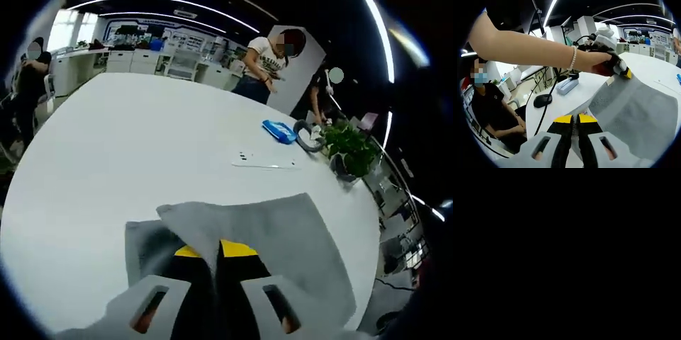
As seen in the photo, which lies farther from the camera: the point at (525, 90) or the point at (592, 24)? the point at (592, 24)
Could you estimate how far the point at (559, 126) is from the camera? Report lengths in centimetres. 7.3 cm
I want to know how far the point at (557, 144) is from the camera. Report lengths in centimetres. 4.4 cm
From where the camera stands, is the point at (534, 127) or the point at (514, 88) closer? the point at (534, 127)
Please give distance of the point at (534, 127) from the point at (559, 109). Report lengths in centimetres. 12.2 cm
